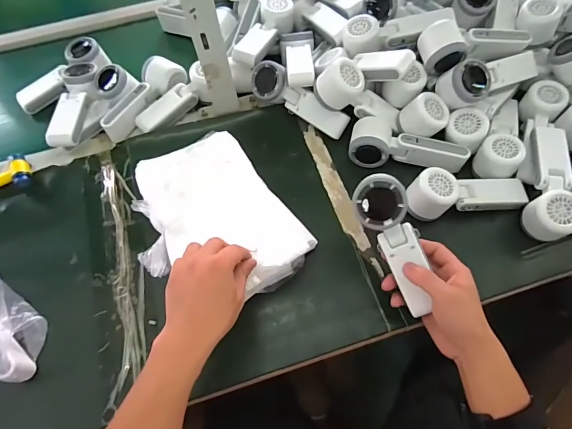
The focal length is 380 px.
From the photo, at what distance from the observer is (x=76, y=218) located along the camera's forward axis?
1.874 ft

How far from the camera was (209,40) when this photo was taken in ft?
1.730

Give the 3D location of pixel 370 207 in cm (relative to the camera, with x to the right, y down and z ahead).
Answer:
(9.1, -0.8, 40.7)

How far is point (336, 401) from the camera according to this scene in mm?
1075

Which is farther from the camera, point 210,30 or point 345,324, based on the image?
point 210,30

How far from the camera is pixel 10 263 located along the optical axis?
536 mm

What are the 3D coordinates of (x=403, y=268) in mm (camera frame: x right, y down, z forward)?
(131, 60, 416)

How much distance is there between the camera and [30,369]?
44.9cm

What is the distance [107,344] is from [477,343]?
431 mm

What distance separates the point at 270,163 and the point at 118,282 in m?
0.270

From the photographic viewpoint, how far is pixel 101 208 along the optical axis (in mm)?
575

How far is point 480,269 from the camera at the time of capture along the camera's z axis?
0.509m

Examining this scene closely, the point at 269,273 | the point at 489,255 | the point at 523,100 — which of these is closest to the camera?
the point at 269,273

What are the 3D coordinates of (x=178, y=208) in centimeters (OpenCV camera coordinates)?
(-13.8, -0.7, 49.5)

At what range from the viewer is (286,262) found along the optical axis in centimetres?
46.0

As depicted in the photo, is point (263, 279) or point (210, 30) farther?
point (210, 30)

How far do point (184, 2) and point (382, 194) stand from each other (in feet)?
1.094

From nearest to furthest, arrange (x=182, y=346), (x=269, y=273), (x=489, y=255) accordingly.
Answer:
(x=182, y=346) → (x=269, y=273) → (x=489, y=255)

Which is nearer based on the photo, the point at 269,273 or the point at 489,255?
the point at 269,273

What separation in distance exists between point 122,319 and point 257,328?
175 mm

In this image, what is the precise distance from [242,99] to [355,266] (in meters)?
0.345

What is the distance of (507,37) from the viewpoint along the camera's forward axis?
0.559 meters

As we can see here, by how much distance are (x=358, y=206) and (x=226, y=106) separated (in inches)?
12.55
